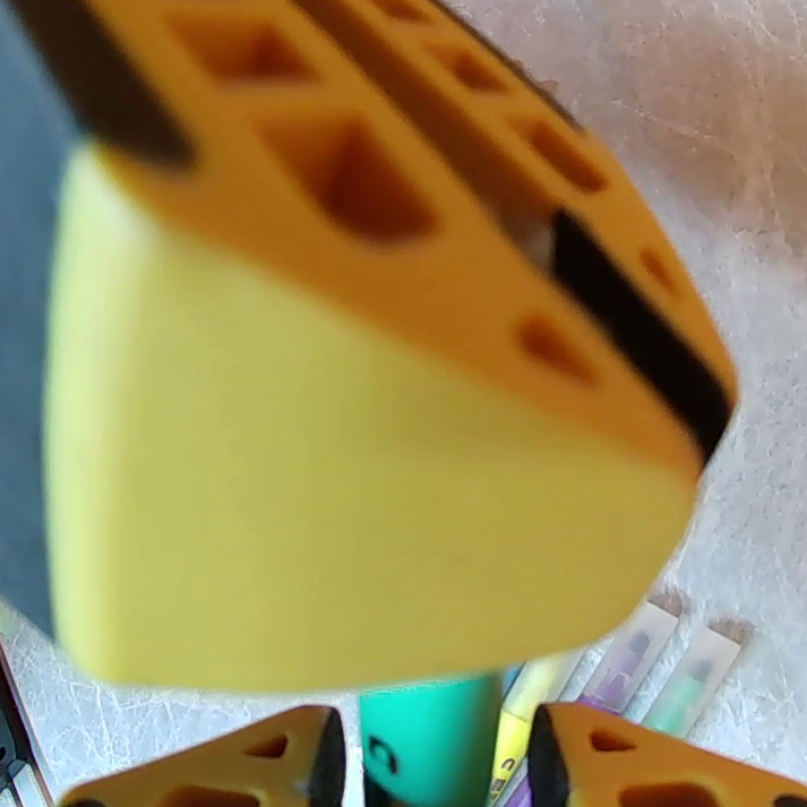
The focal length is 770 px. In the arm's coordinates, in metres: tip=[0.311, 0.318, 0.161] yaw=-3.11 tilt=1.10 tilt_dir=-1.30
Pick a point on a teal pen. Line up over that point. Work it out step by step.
Teal pen: at (421, 772)
Spot straight below the gripper: (435, 714)
Gap right in the image: about 0.003 m
Gap up in the image: about -0.008 m
Image right, in the arm's axes = (cos(yaw), sin(yaw)) = (cos(-3.11), sin(-3.11)) = (-1.000, -0.032)
Image up, in the arm's axes = (-sin(yaw), cos(yaw)) = (0.032, -1.000)
Move = gap right * image right + gap up * image up = 0.003 * (-1.000, -0.032) + (-0.008) * (0.032, -1.000) = (-0.003, 0.008) m
Goal = tip + move = (0.311, 0.318) + (-0.003, 0.008) = (0.308, 0.326) m
Length of the move = sqrt((-0.003)^2 + 0.008^2) = 0.009 m
Lined up before the move (within 0.02 m)? 0.009 < 0.02, so yes
